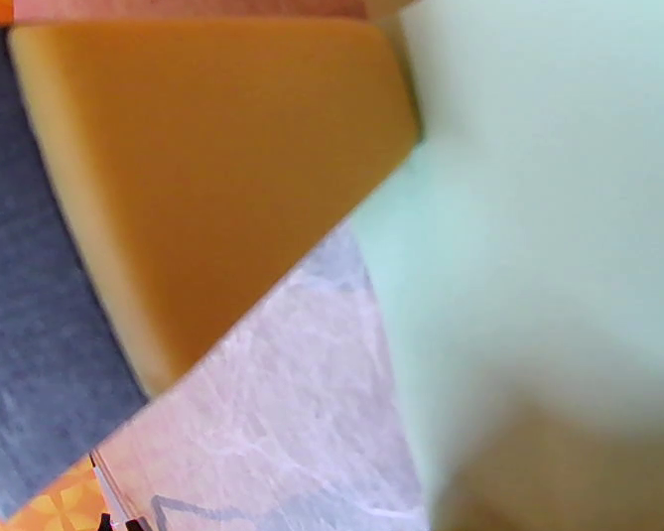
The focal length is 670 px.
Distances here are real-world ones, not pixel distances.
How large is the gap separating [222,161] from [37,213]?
0.017 metres

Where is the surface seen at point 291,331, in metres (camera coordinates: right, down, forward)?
(-0.008, 0.013, 0.130)

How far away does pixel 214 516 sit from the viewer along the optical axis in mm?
233

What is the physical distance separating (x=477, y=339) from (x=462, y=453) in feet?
0.063

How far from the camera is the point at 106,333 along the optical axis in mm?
55

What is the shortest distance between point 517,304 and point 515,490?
0.087 feet

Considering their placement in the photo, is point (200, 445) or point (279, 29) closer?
point (279, 29)

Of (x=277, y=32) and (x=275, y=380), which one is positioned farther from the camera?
(x=275, y=380)

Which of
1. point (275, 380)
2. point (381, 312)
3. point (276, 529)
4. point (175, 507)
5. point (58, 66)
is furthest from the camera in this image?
point (175, 507)

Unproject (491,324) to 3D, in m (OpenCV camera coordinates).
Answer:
(0.018, 0.007, 0.075)

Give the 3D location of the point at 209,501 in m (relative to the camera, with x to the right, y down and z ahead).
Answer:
(-0.046, 0.086, 0.229)

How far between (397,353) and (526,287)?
0.031m

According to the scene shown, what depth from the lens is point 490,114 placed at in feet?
0.217

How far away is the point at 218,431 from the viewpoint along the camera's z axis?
0.190 m

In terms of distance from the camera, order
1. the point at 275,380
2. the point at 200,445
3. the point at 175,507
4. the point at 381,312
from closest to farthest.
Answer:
1. the point at 381,312
2. the point at 275,380
3. the point at 200,445
4. the point at 175,507

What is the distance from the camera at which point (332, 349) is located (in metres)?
0.117

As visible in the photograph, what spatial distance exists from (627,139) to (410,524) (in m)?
0.084

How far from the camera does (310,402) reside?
13.0 cm

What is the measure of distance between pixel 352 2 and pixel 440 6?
2.2 centimetres

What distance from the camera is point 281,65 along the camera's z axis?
0.060 m

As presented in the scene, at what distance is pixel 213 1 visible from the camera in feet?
0.410

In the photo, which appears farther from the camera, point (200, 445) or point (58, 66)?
point (200, 445)

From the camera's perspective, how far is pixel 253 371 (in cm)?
15.2
